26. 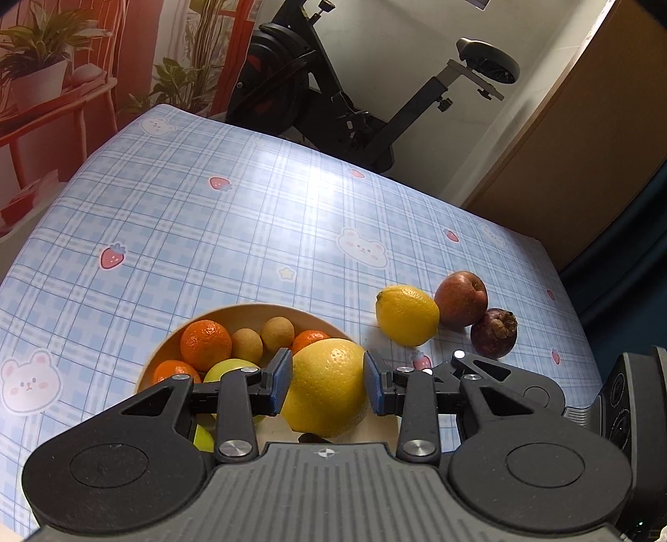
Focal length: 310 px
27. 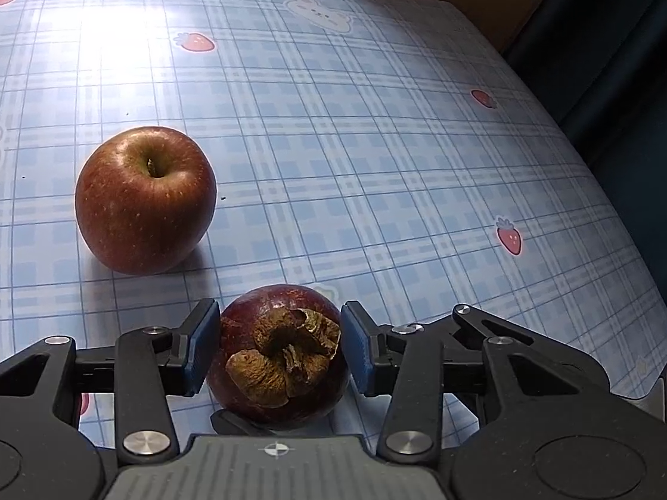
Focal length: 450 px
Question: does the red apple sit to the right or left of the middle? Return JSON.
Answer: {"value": "left"}

